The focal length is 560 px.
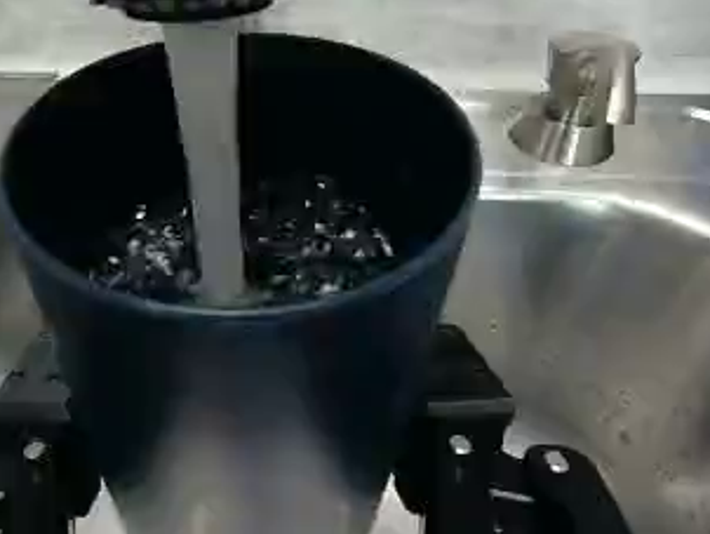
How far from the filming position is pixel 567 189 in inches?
12.55

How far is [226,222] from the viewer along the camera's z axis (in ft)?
0.355

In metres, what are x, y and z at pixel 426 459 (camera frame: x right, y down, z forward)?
(0.014, 0.042, 0.133)

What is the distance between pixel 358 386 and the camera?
0.084 m

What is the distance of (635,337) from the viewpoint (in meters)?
0.348

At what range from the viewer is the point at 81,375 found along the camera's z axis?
0.084 metres

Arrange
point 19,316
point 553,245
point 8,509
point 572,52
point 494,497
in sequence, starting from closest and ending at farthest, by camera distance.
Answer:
point 8,509 < point 494,497 < point 572,52 < point 553,245 < point 19,316

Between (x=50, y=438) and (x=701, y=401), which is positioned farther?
(x=701, y=401)

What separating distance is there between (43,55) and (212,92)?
14.38 inches

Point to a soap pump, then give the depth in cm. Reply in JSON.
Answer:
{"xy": [581, 99], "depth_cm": 31.1}

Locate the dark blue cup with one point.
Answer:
(255, 441)

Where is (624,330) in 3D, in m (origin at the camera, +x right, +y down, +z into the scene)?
(0.144, 0.033, 0.349)

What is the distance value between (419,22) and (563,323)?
0.206 metres

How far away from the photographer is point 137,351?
0.072 meters

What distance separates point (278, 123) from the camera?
13.4cm

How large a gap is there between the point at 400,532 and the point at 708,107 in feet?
1.083

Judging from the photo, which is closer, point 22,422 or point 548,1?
point 22,422

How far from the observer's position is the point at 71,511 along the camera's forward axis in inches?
4.90

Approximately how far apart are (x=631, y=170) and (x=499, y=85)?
101 millimetres
